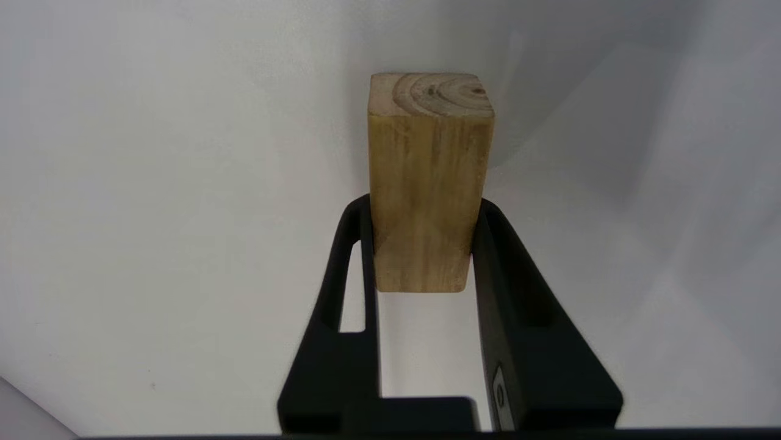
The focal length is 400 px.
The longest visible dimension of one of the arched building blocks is 6.3 cm.
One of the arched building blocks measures 2.8 cm across.
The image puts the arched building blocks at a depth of 9.4 cm.
